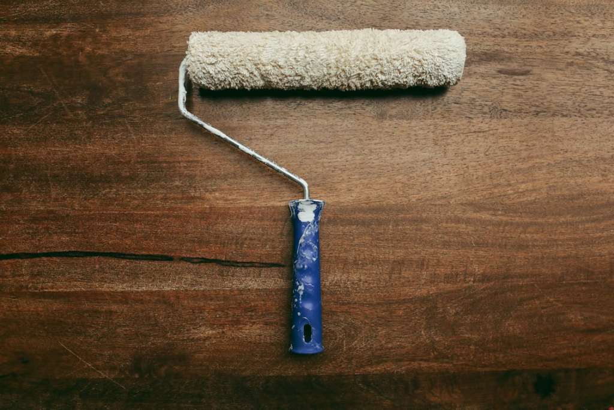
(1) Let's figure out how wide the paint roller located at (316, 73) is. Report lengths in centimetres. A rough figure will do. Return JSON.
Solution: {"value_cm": 23}
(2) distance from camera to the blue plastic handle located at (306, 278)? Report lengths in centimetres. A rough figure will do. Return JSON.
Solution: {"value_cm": 37}
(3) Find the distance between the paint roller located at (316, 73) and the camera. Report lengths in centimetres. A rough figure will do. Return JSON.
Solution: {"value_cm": 38}
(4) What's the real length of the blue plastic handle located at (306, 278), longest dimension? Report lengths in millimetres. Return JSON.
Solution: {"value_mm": 131}
